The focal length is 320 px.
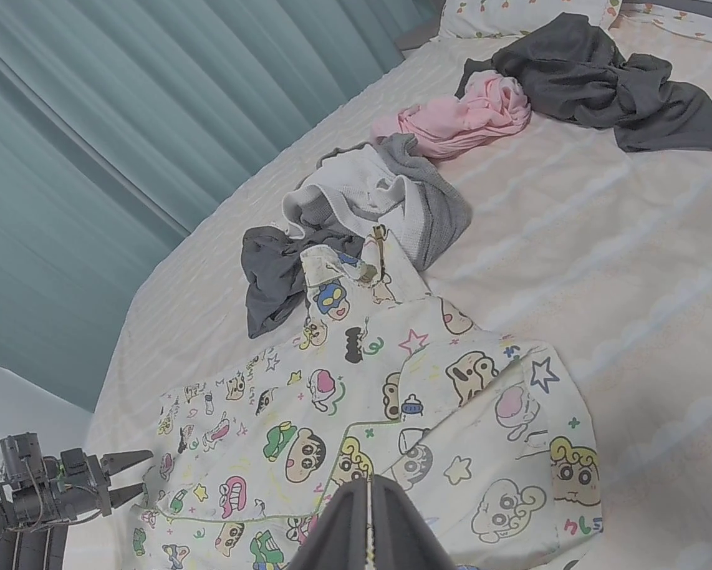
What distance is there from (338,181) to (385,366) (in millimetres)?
277

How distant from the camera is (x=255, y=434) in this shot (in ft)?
1.156

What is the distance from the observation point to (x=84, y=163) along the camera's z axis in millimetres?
1122

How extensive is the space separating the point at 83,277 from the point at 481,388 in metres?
1.912

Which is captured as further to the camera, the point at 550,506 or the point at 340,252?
the point at 340,252

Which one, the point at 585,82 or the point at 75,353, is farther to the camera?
the point at 75,353

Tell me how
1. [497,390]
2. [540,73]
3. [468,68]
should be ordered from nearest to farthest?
1. [497,390]
2. [540,73]
3. [468,68]

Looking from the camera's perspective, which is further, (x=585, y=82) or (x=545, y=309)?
(x=585, y=82)

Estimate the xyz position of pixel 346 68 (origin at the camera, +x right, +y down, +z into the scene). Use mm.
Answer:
(-41, -955, 1285)

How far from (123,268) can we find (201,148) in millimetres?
734

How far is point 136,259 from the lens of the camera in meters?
1.436

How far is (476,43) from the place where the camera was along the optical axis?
74.9cm

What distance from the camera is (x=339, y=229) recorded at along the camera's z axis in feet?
1.439

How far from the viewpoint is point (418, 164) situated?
0.371 meters

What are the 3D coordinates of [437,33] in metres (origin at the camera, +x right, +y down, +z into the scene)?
(0.331, -1.054, 1.141)

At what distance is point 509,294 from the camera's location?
280 mm

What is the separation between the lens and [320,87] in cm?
129.9

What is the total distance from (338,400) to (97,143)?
1538 mm

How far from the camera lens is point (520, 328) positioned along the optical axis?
0.833 ft

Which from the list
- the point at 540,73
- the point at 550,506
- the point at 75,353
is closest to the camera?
the point at 550,506

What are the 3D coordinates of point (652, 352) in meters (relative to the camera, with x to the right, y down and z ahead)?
(0.215, 0.044, 0.178)

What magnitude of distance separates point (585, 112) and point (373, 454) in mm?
463

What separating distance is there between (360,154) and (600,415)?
1.435 feet
